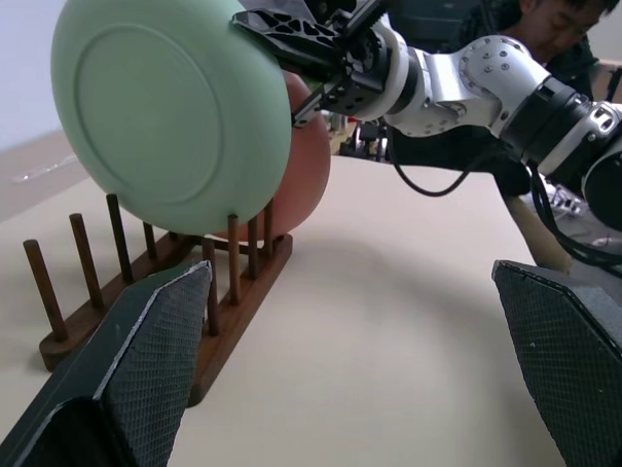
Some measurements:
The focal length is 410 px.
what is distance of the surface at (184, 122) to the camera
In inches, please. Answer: It's about 11 inches away.
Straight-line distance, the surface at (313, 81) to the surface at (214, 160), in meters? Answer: About 0.09 meters, straight-line.
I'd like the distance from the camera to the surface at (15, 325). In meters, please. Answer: The camera is 0.31 meters from the surface at (15, 325).
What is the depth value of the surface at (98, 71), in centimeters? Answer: That's 27 centimeters.
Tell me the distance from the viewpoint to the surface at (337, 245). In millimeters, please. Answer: It's about 445 millimeters away.
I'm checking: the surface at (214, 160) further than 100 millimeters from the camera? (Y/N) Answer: Y
